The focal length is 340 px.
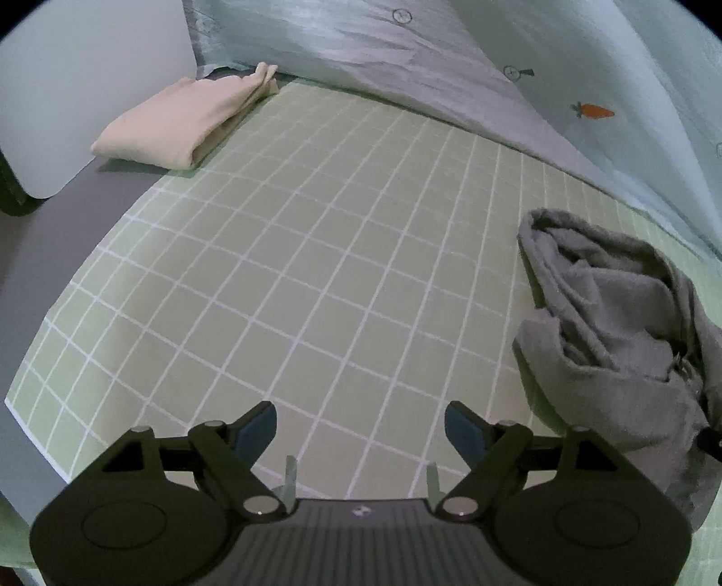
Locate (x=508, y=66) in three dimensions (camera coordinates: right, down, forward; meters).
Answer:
(0.207, -0.377, 0.351)

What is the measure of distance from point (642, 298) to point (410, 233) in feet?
0.90

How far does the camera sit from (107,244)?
0.26m

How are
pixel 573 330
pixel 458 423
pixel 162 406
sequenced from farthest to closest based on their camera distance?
pixel 573 330
pixel 162 406
pixel 458 423

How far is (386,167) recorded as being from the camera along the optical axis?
346 millimetres

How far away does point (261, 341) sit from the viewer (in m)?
0.23

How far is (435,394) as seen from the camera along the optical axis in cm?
22.9

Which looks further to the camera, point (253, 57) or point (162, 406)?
point (253, 57)

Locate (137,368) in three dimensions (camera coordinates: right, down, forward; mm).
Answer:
(-169, 32, 210)

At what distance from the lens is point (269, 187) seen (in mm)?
310

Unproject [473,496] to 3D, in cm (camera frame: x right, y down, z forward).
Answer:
(2.3, 3.6, 6.2)

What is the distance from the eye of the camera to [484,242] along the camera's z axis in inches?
12.13

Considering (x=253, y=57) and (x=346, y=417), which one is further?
(x=253, y=57)

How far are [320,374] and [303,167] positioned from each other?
22.9 centimetres

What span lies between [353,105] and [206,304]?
1.163ft

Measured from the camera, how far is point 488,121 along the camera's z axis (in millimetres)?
412

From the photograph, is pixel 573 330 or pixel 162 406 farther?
pixel 573 330

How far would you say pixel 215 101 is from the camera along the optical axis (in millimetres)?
322

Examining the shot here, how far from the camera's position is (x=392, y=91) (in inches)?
16.17

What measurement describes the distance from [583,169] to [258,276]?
19.80 inches

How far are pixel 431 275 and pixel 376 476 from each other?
0.17 m

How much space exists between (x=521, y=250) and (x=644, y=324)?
173 millimetres

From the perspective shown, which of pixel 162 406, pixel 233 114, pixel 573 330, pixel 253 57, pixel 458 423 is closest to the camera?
pixel 458 423
